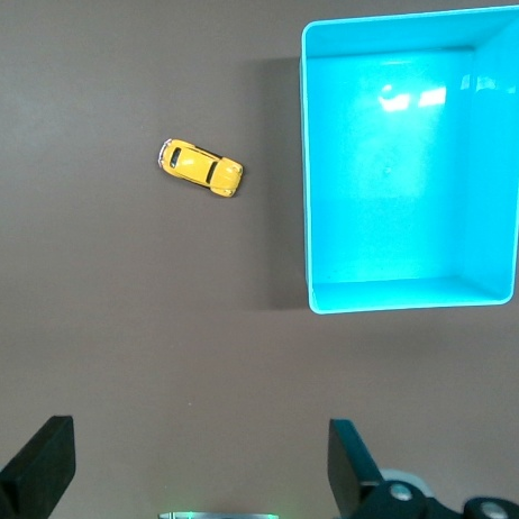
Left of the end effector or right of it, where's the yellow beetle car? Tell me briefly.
Left, judging by the image.
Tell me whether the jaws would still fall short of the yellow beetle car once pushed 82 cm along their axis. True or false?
false
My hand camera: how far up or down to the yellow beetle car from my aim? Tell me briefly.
Should be 15.2 cm up.
